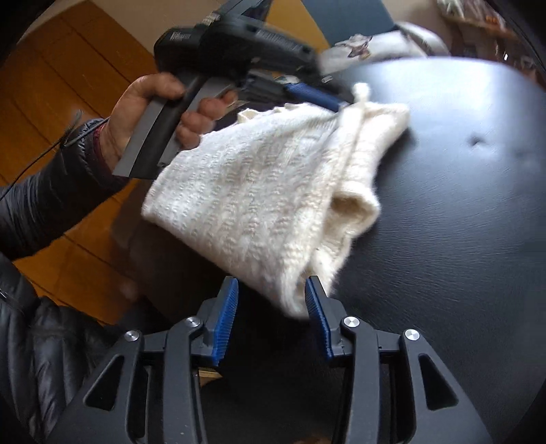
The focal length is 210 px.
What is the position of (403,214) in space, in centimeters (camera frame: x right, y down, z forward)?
(9.9, -1.0, 13.2)

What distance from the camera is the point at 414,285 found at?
103 mm

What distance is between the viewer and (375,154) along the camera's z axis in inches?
5.99

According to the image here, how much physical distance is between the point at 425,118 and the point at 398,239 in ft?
0.520

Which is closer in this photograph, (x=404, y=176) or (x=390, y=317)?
(x=390, y=317)

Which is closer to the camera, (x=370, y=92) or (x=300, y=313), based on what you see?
(x=300, y=313)

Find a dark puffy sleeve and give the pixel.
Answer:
(51, 191)

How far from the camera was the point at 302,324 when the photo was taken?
13.7 centimetres

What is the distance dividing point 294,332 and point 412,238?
106 mm

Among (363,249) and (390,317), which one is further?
(363,249)

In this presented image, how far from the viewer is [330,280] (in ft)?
0.445

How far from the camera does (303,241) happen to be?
0.134 m

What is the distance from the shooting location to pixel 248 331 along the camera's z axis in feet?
0.524

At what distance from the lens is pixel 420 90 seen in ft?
0.608

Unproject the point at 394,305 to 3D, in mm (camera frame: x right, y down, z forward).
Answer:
(76, 47, 105)

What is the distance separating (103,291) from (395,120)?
5.135 feet

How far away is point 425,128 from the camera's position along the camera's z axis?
15.5cm

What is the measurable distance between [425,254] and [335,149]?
0.101 metres
